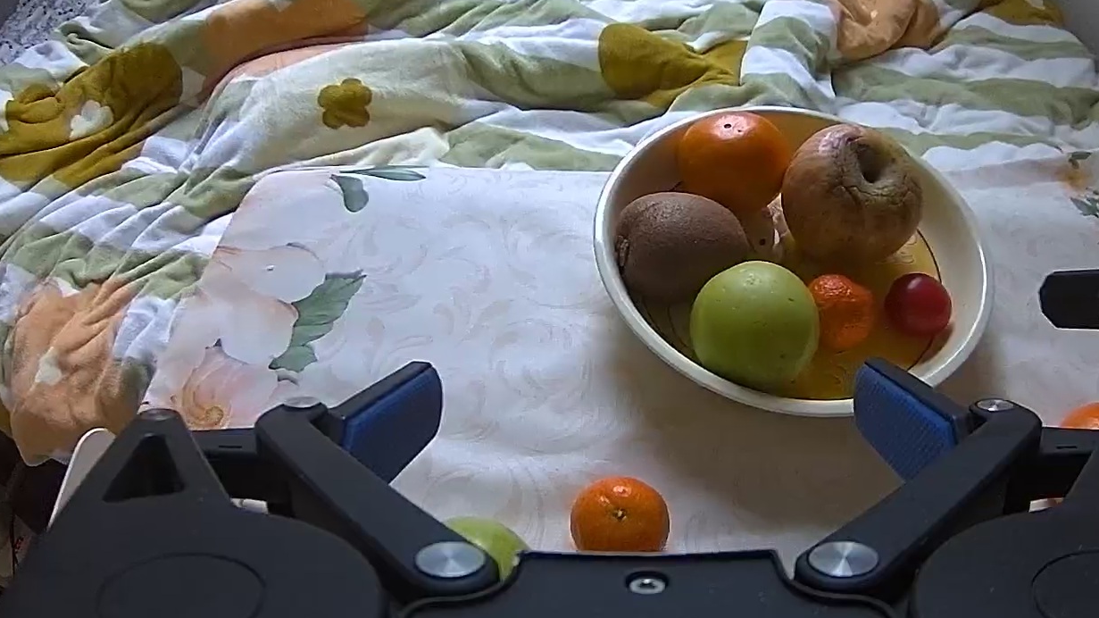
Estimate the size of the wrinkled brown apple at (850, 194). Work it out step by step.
Real size ≈ 6.7 cm
Edges: (847, 124), (854, 263)
Apparent size = √((854 - 847)² + (263 - 124)²) = 139 px
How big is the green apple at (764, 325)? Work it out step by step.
Real size ≈ 5.2 cm
Edges: (694, 301), (816, 344)
Apparent size = √((816 - 694)² + (344 - 301)²) = 129 px
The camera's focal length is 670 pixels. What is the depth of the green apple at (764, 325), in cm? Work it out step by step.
Distance from the camera = focal length × real size / apparent size = 670 × 5.2 / 129 = 27.0 cm
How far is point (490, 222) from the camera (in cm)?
35.6
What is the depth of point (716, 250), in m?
0.299
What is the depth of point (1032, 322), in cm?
31.5
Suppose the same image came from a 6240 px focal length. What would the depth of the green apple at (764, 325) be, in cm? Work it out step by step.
Distance from the camera = focal length × real size / apparent size = 6240 × 5.2 / 129 = 251.5 cm
